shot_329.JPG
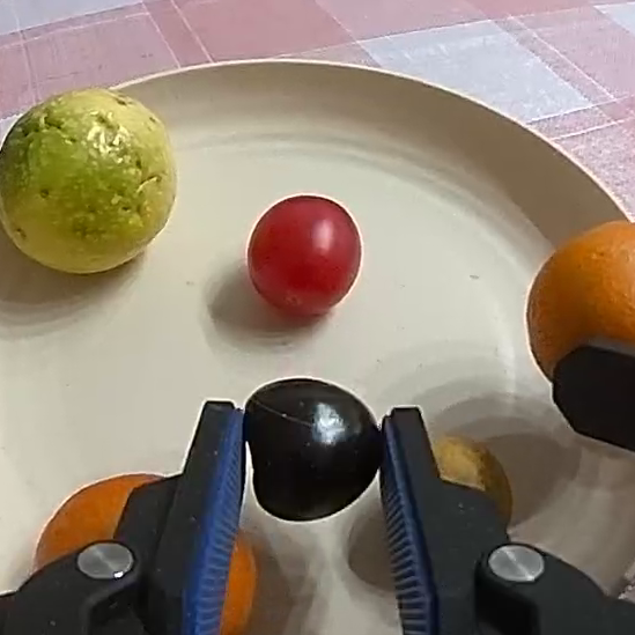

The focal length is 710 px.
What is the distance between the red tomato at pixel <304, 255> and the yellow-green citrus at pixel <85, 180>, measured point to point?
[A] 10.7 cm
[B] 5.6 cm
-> B
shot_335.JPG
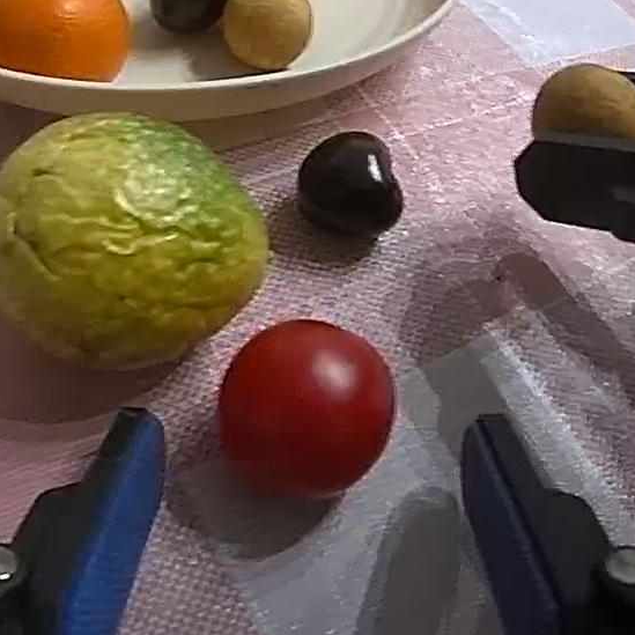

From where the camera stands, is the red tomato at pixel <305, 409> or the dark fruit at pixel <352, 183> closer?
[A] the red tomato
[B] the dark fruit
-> A
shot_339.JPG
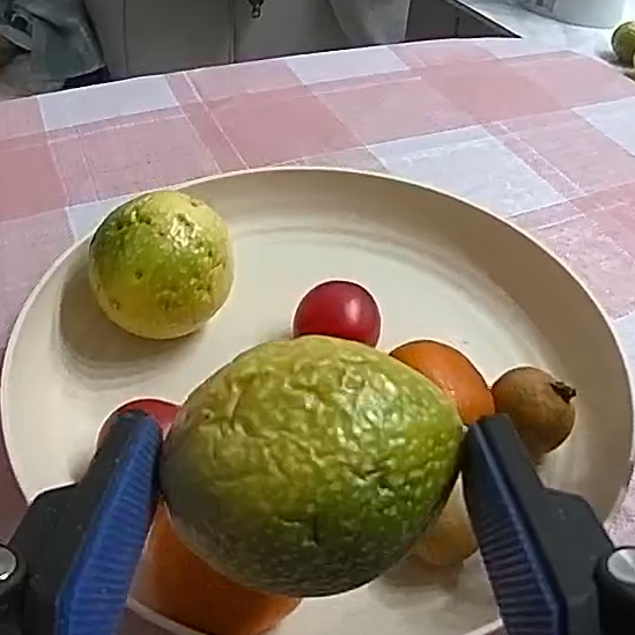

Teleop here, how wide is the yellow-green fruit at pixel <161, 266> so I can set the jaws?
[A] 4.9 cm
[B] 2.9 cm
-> A
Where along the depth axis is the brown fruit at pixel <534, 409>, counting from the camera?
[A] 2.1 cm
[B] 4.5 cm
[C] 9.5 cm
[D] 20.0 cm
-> D
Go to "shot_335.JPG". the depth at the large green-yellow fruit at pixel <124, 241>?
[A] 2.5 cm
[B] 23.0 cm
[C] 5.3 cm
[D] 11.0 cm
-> D
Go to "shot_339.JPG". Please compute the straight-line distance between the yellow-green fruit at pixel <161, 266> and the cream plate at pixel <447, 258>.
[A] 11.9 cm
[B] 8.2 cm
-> A
